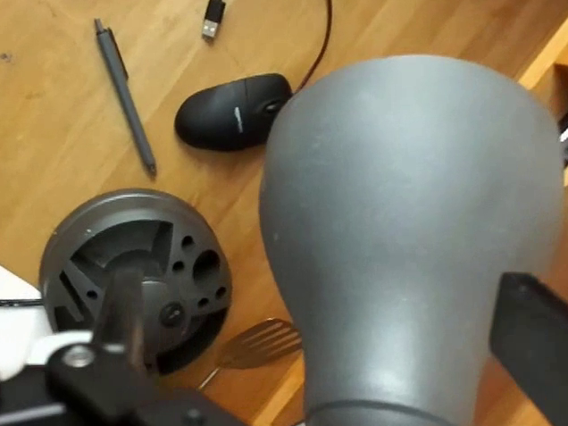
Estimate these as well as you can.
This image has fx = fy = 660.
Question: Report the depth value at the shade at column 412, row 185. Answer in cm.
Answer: In camera coordinates, the shade at column 412, row 185 has a depth of 22.9cm.

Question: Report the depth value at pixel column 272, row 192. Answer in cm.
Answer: In camera coordinates, pixel column 272, row 192 has a depth of 26.0cm.

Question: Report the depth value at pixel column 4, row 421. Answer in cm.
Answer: In camera coordinates, pixel column 4, row 421 has a depth of 10.3cm.

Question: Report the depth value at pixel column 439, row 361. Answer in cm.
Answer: In camera coordinates, pixel column 439, row 361 has a depth of 21.9cm.

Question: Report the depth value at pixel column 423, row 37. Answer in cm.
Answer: In camera coordinates, pixel column 423, row 37 has a depth of 62.5cm.

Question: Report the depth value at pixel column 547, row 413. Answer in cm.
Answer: In camera coordinates, pixel column 547, row 413 has a depth of 14.5cm.

